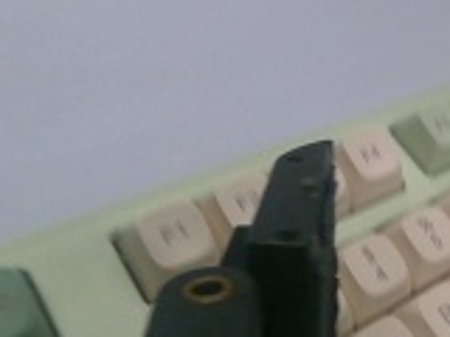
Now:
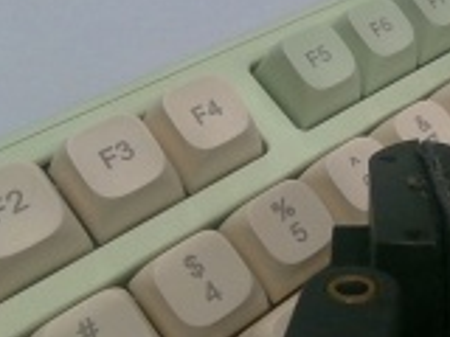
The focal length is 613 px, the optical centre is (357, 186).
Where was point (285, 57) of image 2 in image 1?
[420, 122]
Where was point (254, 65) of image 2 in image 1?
[392, 129]
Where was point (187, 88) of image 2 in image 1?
[357, 136]
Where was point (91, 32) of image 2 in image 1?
[251, 101]
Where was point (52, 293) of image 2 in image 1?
hidden
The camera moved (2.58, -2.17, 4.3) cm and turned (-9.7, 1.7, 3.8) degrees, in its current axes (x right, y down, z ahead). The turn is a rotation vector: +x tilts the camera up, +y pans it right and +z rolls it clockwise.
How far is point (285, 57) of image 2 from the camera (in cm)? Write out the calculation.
Match in image 1: (420, 122)
Lens distortion: small
With the camera's turn undone = (420, 122) rotated by (9.7, -1.7, -3.8) degrees = (395, 11)
Shift in x = 395 - 285 = 110 px
Pixels from centre = 395 - 357 = 38 px
Depth = (focal length · move right - pixels from centre · move ahead) / shift = (613 · 2.58 - 38 · 4.3) / 110 = (1581.54 - 163.4) / 110 = 1418.14 / 110 = 12.9 cm
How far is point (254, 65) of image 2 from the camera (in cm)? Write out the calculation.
Match in image 1: (392, 129)
Lens distortion: small
With the camera's turn undone = (392, 129) rotated by (9.7, -1.7, -3.8) degrees = (367, 20)
Shift in x = 367 - 254 = 113 px
Pixels from centre = 367 - 357 = 10 px
Depth = (focal length · move right - pixels from centre · move ahead) / shift = (613 · 2.58 - 10 · 4.3) / 113 = (1581.54 - 43) / 113 = 1538.54 / 113 = 13.6 cm
